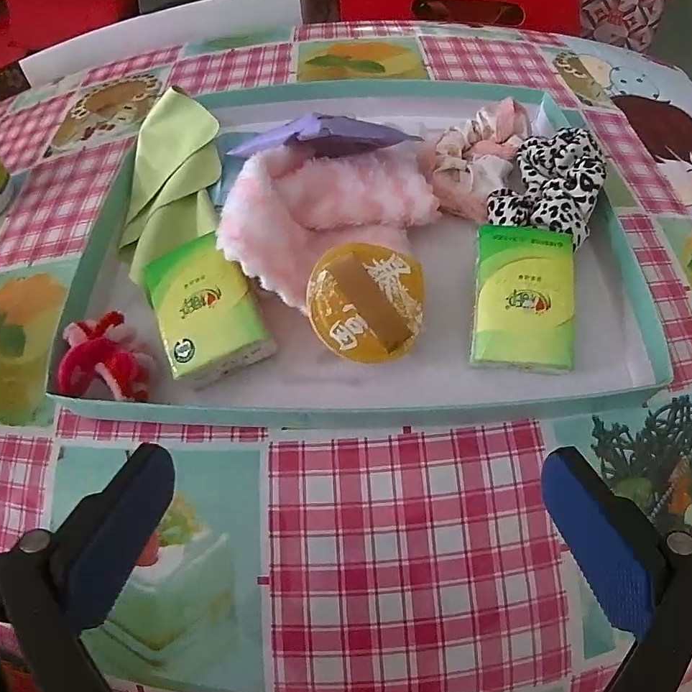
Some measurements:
The true width of the yellow round packet near 366,312 is 2 inches.
The z-distance from the camera to the checked tablecloth near 404,531 is 6 inches.
The depth of the yellow round packet near 366,312 is 7 inches.
